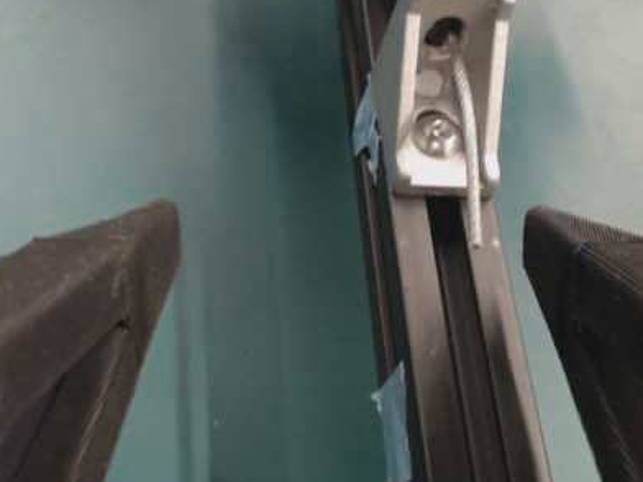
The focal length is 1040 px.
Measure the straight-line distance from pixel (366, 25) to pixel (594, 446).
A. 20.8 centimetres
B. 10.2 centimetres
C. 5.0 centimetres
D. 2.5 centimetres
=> B. 10.2 centimetres
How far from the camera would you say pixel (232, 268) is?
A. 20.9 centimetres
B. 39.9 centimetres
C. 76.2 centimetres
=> A. 20.9 centimetres
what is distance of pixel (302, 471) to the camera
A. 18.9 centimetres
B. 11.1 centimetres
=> A. 18.9 centimetres
